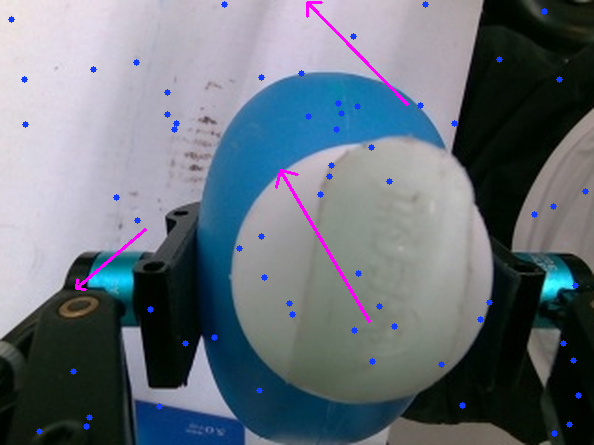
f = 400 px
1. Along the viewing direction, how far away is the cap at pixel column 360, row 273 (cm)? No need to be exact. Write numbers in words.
six centimetres
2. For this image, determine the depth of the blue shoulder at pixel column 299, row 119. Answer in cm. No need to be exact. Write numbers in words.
eight centimetres
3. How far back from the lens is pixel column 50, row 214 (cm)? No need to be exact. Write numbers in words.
thirty-five centimetres
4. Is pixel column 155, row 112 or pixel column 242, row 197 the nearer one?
pixel column 242, row 197
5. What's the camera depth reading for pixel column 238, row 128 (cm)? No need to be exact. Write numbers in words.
nine centimetres
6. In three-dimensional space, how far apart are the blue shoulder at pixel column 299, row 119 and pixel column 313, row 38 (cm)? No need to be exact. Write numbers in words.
thirty-four centimetres
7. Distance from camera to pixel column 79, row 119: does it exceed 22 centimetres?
yes
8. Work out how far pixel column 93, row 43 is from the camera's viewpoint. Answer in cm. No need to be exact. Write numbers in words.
thirty-six centimetres
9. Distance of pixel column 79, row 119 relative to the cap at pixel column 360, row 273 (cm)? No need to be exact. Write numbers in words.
thirty-eight centimetres
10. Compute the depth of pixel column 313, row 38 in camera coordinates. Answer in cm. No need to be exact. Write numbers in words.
thirty-nine centimetres
